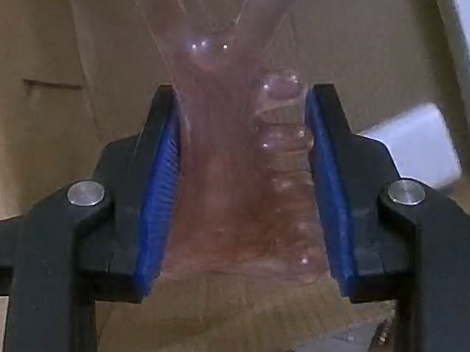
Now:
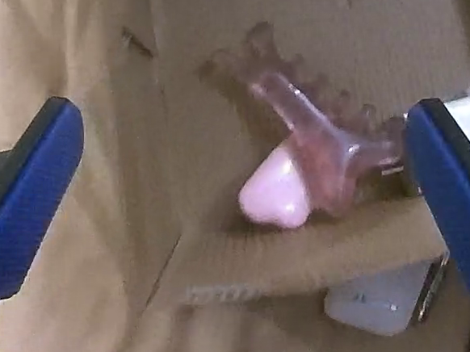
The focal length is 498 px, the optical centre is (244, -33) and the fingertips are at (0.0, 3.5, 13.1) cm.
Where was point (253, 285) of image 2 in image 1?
[190, 349]
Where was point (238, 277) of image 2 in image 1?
[173, 340]
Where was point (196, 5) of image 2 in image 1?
[125, 26]
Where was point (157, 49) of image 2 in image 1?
[86, 79]
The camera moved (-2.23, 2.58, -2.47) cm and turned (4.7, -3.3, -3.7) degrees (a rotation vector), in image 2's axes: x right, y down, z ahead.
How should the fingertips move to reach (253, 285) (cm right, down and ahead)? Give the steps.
Match in image 1: (190, 349)
Lens distortion: too large to triangulate
Estimated depth ≈ 13.8 cm
Right of the camera ≈ 0.3 cm
Down from the camera ≈ 10.3 cm
From the fingertips = (right, down, depth) - fingertips = (0.3, 10.3, 13.8) - (0.0, 3.5, 13.1) = (0.3, 6.8, 0.7) cm
Between the fingers? no
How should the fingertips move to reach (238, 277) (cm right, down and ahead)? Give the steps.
Match in image 1: (173, 340)
Lens distortion: too large to triangulate
Estimated depth ≈ 14.7 cm
Right of the camera ≈ -0.2 cm
Down from the camera ≈ 10.6 cm
From the fingertips = (right, down, depth) - fingertips = (-0.2, 10.6, 14.7) - (0.0, 3.5, 13.1) = (-0.2, 7.1, 1.6) cm
Between the fingers? no
